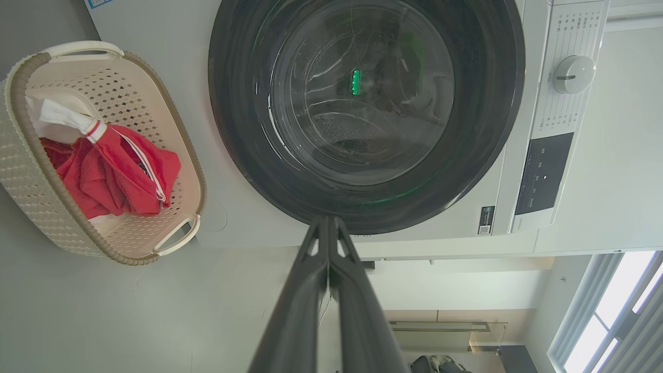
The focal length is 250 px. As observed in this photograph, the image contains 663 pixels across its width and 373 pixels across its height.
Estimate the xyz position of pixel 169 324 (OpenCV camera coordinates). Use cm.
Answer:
(-35.7, 27.3, 53.8)

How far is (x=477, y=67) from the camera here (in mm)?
361

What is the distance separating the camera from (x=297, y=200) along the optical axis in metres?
0.463

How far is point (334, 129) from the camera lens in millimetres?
474

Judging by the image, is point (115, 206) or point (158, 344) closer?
point (115, 206)

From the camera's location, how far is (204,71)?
16.00 inches

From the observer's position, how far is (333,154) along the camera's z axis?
48.3 cm

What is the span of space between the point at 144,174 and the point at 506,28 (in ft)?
1.730

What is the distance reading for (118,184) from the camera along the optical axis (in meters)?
0.338

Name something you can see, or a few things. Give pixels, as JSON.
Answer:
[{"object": "round black-rimmed glass door", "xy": [363, 103]}]

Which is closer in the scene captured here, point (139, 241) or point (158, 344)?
point (139, 241)

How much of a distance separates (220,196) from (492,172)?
52.4 cm

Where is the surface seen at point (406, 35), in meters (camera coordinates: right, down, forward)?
(0.116, -0.258, 0.393)

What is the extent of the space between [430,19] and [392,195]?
278mm

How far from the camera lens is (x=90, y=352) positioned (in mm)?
374

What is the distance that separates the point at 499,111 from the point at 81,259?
669 mm

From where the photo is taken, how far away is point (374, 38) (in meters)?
0.414
